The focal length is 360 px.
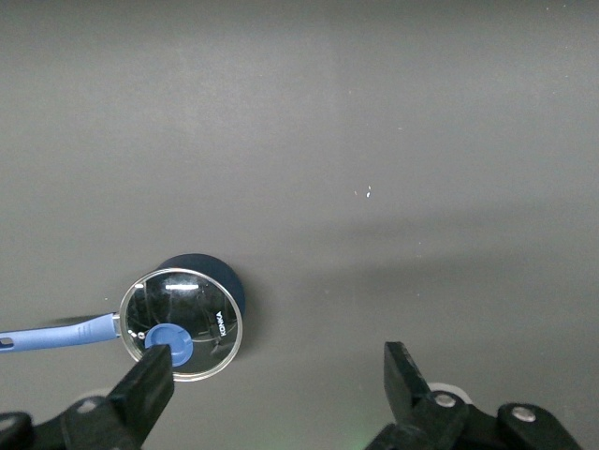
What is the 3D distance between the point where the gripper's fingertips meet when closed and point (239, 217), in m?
0.40

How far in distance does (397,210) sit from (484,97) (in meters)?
0.20

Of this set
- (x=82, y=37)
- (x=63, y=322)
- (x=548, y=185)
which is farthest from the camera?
(x=63, y=322)

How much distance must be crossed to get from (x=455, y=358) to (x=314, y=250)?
0.30 metres

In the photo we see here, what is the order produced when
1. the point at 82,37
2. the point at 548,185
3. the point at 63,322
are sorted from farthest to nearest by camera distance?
the point at 63,322
the point at 548,185
the point at 82,37

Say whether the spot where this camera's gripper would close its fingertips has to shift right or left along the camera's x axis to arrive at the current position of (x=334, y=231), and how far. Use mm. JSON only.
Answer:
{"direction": "right", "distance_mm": 59}

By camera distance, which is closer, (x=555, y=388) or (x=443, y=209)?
(x=443, y=209)

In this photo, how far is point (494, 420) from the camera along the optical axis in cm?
10.2

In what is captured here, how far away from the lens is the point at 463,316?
1.929 feet

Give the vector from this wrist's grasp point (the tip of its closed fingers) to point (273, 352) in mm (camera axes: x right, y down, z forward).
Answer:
(-38, 142, 437)

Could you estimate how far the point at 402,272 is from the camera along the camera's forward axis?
57.1 centimetres

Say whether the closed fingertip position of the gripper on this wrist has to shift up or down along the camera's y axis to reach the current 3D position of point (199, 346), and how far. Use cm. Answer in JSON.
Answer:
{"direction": "down", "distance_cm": 10.3}

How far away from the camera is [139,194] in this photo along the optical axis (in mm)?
540

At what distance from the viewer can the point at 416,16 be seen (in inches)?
19.08

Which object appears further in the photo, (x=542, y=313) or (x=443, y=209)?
(x=542, y=313)

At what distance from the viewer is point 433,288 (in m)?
0.58

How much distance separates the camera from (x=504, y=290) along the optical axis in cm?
57.8

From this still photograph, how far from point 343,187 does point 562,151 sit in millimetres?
325

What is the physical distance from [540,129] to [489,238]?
0.17 m

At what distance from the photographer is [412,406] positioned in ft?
0.37

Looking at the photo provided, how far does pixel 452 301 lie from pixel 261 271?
0.31 metres

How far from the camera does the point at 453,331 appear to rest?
0.59 metres

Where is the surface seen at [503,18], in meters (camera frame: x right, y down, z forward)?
(0.270, -0.284, 0.485)

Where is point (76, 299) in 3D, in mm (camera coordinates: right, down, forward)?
(-363, 113, 577)

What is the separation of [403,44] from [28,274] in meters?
0.66

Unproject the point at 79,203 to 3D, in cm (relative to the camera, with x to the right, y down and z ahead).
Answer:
(-33.7, -3.8, 54.2)
